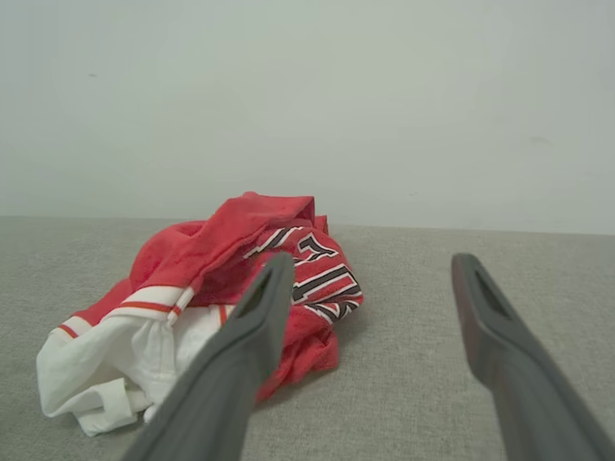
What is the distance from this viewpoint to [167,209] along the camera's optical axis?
69.7 centimetres

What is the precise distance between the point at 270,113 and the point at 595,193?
479mm

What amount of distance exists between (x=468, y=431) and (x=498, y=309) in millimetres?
156

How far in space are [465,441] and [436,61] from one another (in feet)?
1.49

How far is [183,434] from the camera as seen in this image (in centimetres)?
6.4

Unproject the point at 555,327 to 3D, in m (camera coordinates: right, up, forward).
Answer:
(0.178, -0.070, 0.259)

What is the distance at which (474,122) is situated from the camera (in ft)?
1.68

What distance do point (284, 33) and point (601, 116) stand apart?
43.1 cm

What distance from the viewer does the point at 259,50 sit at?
551 millimetres

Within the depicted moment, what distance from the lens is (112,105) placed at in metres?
0.64

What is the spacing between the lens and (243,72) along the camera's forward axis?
569 millimetres

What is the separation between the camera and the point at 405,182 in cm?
57.2

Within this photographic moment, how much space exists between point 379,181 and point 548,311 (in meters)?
0.34

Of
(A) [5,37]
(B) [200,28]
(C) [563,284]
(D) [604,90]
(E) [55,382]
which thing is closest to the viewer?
(E) [55,382]

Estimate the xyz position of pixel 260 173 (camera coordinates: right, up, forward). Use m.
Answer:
(-0.070, 0.088, 0.625)

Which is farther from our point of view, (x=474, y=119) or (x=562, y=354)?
(x=474, y=119)

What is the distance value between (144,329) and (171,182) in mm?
493

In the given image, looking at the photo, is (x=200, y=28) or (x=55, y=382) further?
(x=200, y=28)

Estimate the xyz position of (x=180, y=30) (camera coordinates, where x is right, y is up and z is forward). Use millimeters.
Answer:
(-169, 270, 568)

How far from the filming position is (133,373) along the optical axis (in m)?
0.23

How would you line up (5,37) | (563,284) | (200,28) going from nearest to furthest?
(563,284)
(200,28)
(5,37)

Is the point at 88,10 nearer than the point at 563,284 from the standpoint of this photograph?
No

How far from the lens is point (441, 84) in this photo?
0.51 m
